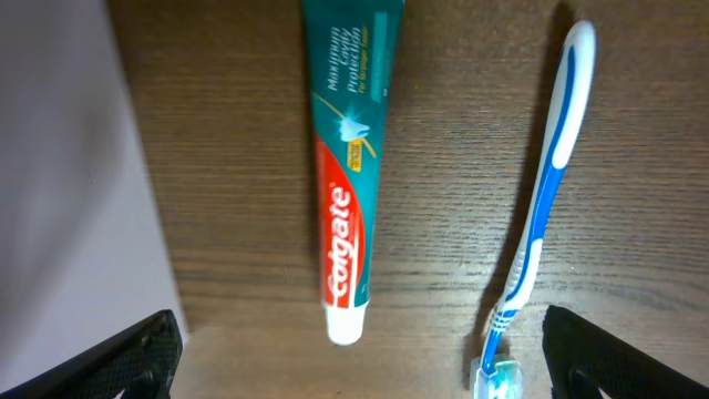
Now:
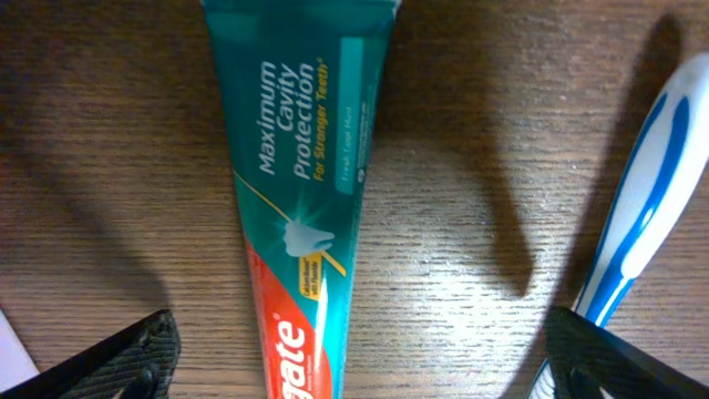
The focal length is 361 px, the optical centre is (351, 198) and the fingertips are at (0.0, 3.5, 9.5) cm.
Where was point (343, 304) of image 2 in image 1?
[375, 177]
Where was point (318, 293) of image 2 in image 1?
[359, 166]
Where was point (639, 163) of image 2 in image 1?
[555, 93]
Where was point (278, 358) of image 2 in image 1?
[331, 216]
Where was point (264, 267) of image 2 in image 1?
[326, 150]
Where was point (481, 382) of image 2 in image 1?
[472, 272]
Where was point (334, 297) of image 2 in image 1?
[369, 171]
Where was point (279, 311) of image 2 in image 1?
[334, 181]
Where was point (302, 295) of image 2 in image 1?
[349, 168]
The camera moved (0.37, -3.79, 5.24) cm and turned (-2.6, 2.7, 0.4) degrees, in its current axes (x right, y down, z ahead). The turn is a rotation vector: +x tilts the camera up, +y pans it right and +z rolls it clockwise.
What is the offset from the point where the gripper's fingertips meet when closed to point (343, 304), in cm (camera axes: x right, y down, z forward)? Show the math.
In image 1: (375, 177)
Lens distortion: small
Corrected for the turn = (375, 177) rotated by (2.6, -2.7, -0.4) degrees = (358, 160)
Disparity in y = 160 - 304 = -144 px
Pixels from centre = 160 - 198 = -38 px
Depth = (focal length × move down - pixels from centre × move ahead) / disparity = (361 × (-3.79) - (-38) × 5.24) / (-144) = (-1368.19 - (-199.12)) / (-144) = -1169.07 / (-144) = 8.1 cm
Right of the camera = (x - centre x) × depth / focal length = (343 - 351) × 8.1 / 361 = -0.2 cm
Down from the camera = (y - centre y) × depth / focal length = (304 - 198) × 8.1 / 361 = 2.4 cm
From the fingertips = (right, down, depth) - fingertips = (-0.2, 2.4, 8.1) - (0.0, 3.5, 9.5) = (-0.2, -1.1, -1.4) cm
Between the fingers? maybe
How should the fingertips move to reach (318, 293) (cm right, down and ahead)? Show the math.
In image 1: (359, 166)
Lens distortion: small
Corrected for the turn = (359, 166) rotated by (2.6, -2.7, -0.4) degrees = (342, 149)
Disparity in y = 149 - 293 = -144 px
Pixels from centre = 149 - 198 = -49 px
Depth = (focal length × move down - pixels from centre × move ahead) / disparity = (361 × (-3.79) - (-49) × 5.24) / (-144) = (-1368.19 - (-256.76)) / (-144) = -1111.43 / (-144) = 7.7 cm
Right of the camera = (x - centre x) × depth / focal length = (318 - 351) × 7.7 / 361 = -0.7 cm
Down from the camera = (y - centre y) × depth / focal length = (293 - 198) × 7.7 / 361 = 2.0 cm
From the fingertips = (right, down, depth) - fingertips = (-0.7, 2.0, 7.7) - (0.0, 3.5, 9.5) = (-0.7, -1.5, -1.8) cm
Between the fingers? no
